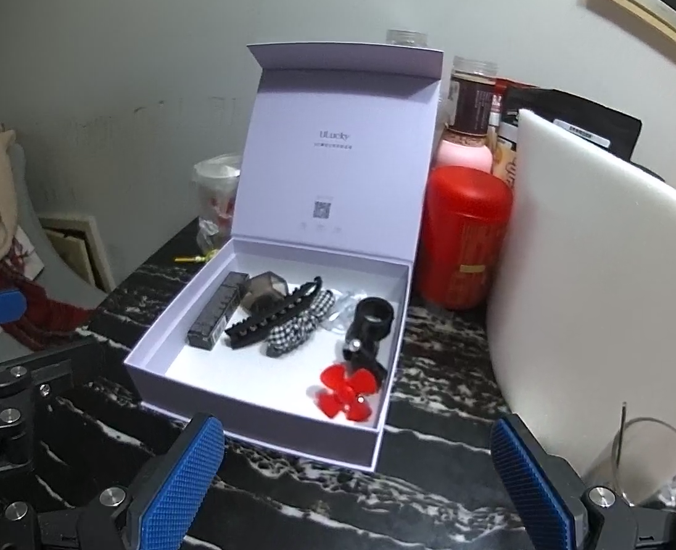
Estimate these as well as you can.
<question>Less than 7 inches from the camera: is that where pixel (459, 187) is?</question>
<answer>no</answer>
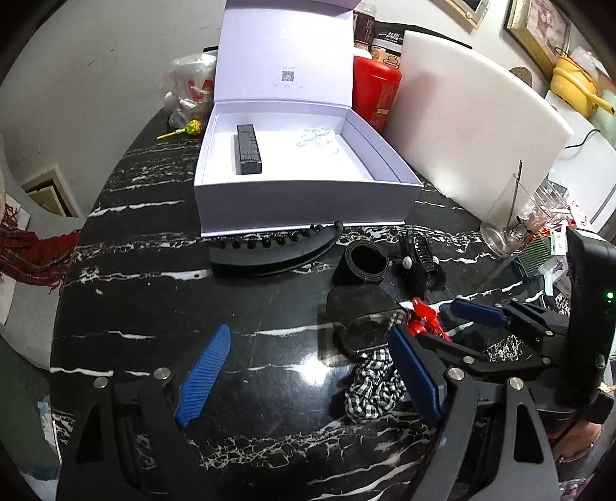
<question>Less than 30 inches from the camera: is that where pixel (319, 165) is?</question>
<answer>yes</answer>
